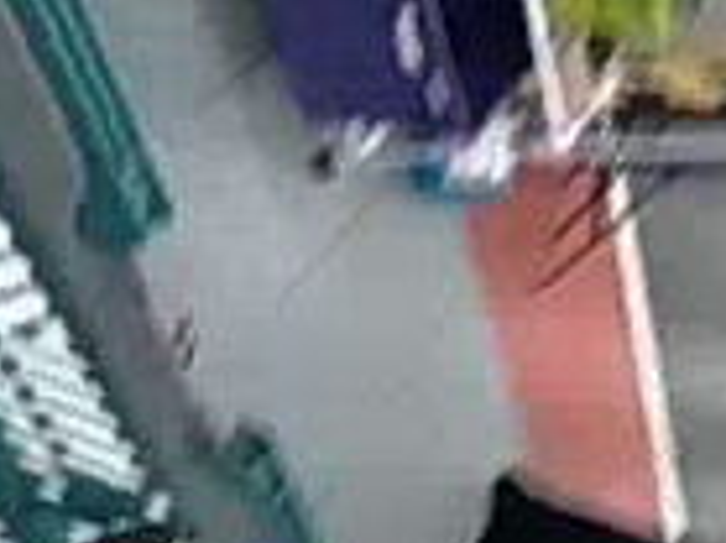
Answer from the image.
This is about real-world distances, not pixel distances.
- What is the direct line distance between pixel x=519, y=248 and pixel x=7, y=23? Roughly is fine. Write numbers in words.
- Two hundred sixty-six centimetres.
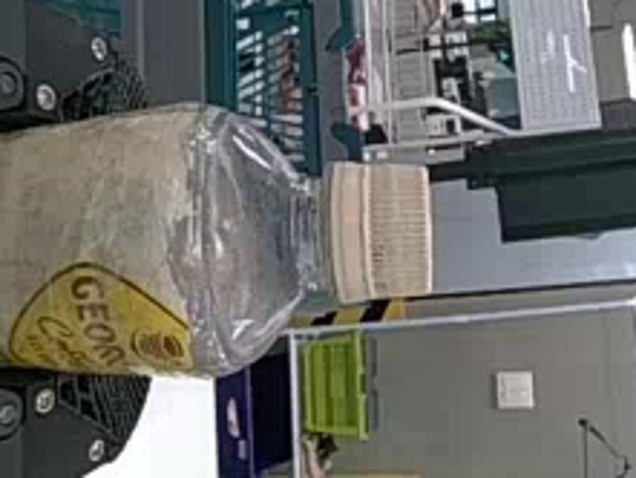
- What is the direct line distance between pixel x=484, y=148 and pixel x=579, y=93? Roughly is fine. Write numbers in words.
- Twenty-eight centimetres.
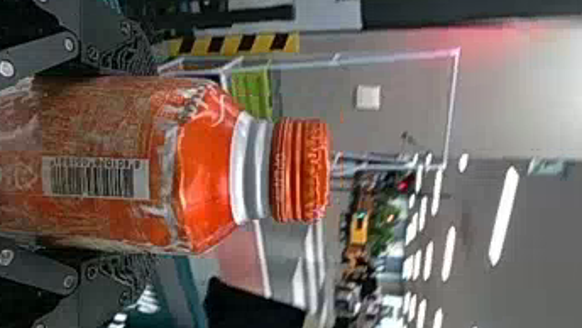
- What is the direct line distance between pixel x=525, y=254 and pixel x=361, y=132? Roughly is fine. Write numbers in words.
- Two hundred forty-two centimetres.
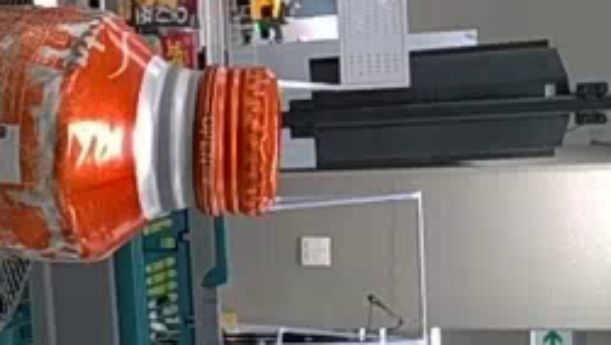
- What is the direct line distance between pixel x=424, y=317 and pixel x=548, y=78? Roughly is fine. Write numbers in words.
- One hundred nine centimetres.
